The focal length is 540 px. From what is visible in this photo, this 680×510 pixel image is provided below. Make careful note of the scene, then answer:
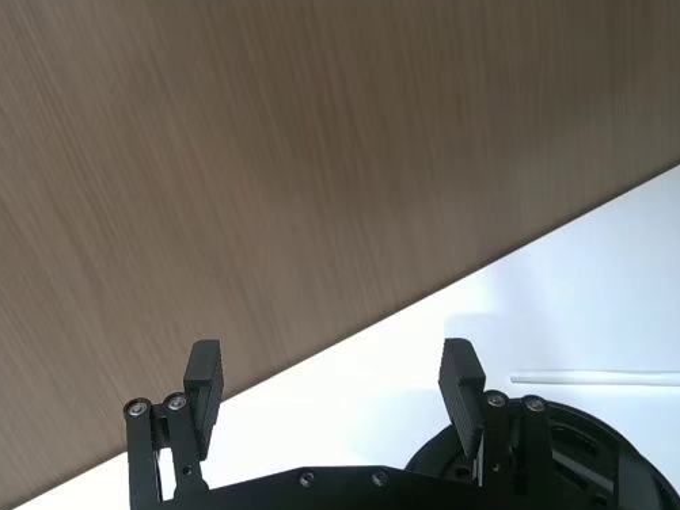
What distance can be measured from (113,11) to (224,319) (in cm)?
21.6

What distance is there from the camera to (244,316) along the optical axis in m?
0.401

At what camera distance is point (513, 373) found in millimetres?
367

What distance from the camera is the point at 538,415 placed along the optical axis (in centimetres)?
15.5

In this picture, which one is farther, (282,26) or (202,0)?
(282,26)

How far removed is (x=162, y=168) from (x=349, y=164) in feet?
0.452

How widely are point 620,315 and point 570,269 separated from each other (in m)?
0.074

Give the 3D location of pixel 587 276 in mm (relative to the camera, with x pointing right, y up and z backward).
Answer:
(202, -17, -446)

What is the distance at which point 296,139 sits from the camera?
0.376 metres

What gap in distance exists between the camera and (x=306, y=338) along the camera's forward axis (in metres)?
0.434

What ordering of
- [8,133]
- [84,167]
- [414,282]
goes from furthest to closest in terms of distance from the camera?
[414,282], [84,167], [8,133]

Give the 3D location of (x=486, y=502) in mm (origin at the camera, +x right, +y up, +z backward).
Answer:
(33, -56, -123)

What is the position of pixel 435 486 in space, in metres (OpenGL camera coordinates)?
(0.022, -0.054, -0.127)

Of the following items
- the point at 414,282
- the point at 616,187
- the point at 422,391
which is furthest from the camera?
the point at 616,187

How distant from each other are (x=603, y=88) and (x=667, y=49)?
8.8 centimetres

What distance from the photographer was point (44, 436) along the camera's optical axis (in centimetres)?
35.6

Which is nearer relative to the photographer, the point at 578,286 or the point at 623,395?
the point at 623,395

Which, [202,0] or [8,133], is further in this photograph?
[202,0]

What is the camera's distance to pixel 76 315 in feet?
1.122

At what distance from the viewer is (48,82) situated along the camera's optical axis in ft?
0.963

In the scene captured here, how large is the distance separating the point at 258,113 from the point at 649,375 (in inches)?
11.79

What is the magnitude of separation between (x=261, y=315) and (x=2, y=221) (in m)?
0.186

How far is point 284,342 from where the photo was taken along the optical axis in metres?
0.425
